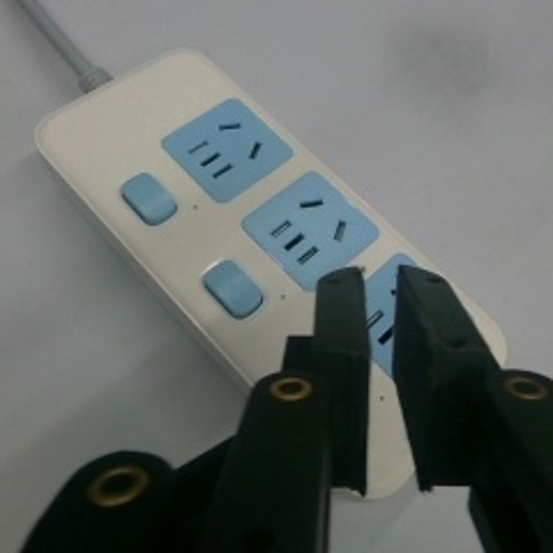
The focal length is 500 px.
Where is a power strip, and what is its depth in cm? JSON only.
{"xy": [231, 217], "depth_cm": 16.1}
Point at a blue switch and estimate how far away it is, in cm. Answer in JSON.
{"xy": [229, 282], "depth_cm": 15.1}
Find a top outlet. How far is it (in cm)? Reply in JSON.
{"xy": [224, 146], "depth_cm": 17.2}
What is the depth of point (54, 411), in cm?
15.9
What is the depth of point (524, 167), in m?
0.226
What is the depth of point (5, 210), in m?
0.184
